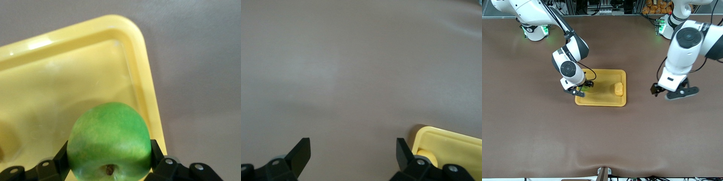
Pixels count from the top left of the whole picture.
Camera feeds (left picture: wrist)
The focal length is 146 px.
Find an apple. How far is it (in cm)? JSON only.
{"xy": [109, 141], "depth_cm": 11.1}
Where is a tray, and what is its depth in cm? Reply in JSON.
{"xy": [145, 83], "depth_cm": 17.4}
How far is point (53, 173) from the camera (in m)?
0.10
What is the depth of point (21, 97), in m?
0.21
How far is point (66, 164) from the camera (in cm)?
12.7
